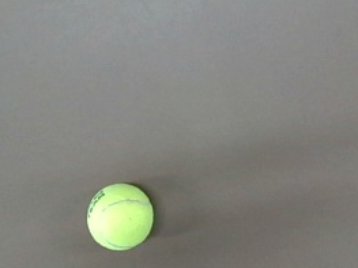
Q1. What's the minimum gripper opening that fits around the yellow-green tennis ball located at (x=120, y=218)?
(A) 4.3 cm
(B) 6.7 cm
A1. B

